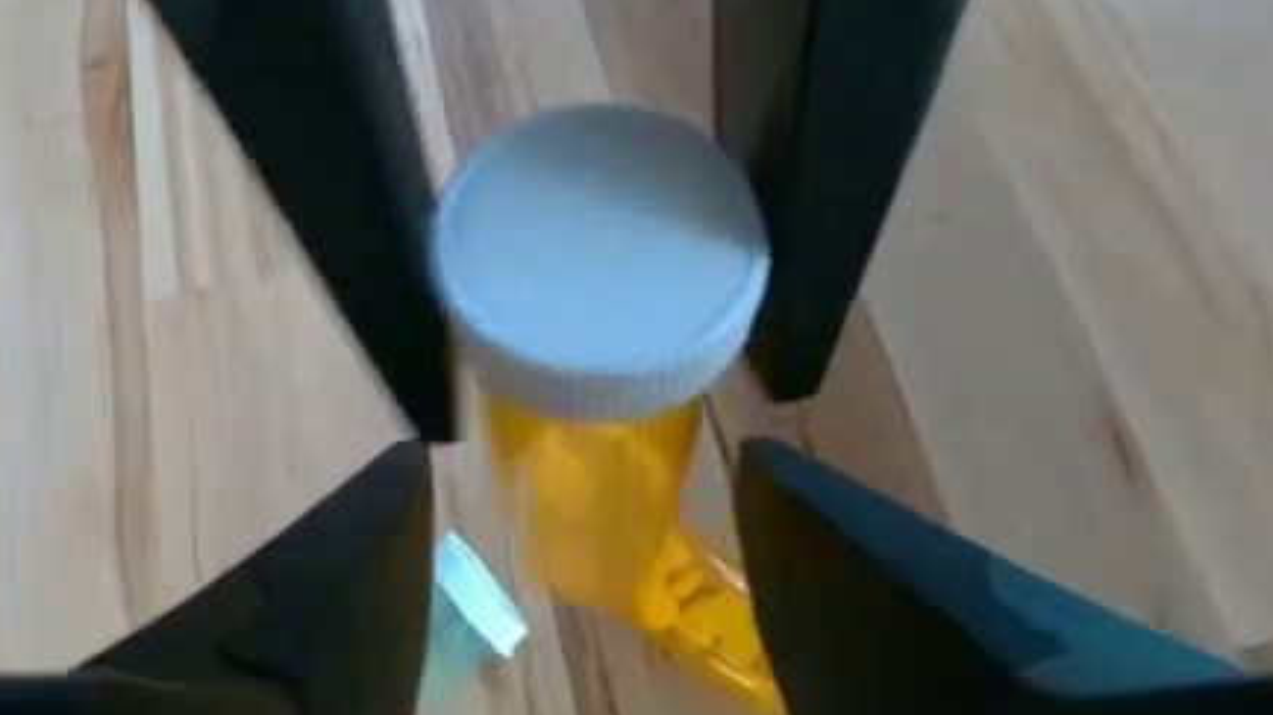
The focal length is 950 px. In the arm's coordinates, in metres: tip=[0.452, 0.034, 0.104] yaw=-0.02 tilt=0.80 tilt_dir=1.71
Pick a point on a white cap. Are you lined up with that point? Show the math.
White cap: pixel (598, 233)
Spot straight below the gripper: (600, 474)
Gap right in the image ~ 0.003 m
Gap up in the image ~ 0.009 m
Image right, in the arm's axes = (cos(yaw), sin(yaw)) = (cos(-0.02), sin(-0.02)) = (1.000, -0.020)
Image up, in the arm's axes = (-sin(yaw), cos(yaw)) = (0.020, 1.000)
Move = gap right * image right + gap up * image up = 0.003 * (1.000, -0.020) + 0.009 * (0.020, 1.000) = (0.003, 0.009) m
Target = tip + move = (0.452, 0.034) + (0.003, 0.009) = (0.455, 0.043) m
Length of the move = sqrt(0.003**2 + 0.009**2) = 0.009 m
Lined up (within 0.02 m)? 0.009 < 0.02, so yes
